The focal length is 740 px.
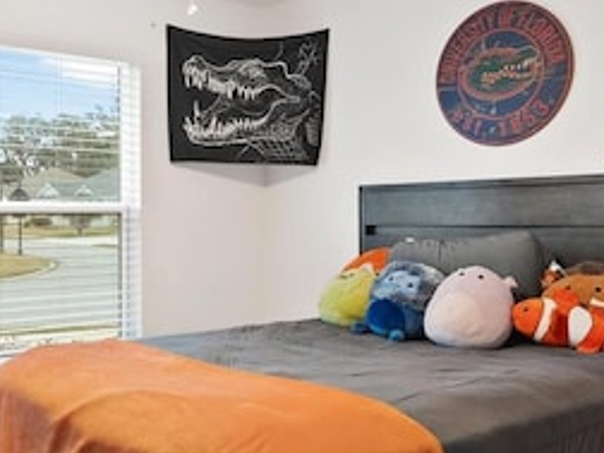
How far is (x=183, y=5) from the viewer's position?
4.04 m

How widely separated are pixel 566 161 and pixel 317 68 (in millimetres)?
1465

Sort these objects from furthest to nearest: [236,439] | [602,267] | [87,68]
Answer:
[87,68] > [602,267] > [236,439]

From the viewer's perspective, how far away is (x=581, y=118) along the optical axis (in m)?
3.34

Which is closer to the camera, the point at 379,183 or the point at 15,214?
the point at 15,214

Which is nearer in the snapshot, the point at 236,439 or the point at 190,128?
the point at 236,439

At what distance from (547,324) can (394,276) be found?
2.00 feet

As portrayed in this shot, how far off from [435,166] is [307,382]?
196 cm

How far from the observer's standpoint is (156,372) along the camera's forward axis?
6.89 feet

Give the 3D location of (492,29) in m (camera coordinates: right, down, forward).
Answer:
(0.82, -0.88, 3.57)

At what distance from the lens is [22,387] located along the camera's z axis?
6.76 ft

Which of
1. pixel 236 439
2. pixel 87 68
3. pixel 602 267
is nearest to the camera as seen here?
pixel 236 439

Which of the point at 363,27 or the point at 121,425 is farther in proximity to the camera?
the point at 363,27

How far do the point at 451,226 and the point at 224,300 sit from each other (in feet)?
4.50

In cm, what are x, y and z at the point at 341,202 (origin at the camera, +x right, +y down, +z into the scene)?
(19, -13, 418)

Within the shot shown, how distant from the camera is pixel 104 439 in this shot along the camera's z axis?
170 cm

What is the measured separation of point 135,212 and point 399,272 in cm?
145

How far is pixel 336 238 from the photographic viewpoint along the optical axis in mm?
4190

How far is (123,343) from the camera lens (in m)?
2.54

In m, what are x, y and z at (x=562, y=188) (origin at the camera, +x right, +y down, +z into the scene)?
(1.02, -0.15, 3.26)

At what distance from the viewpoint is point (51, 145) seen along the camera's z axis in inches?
139

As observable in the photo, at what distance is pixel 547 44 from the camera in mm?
3414

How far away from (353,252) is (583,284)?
4.56 ft
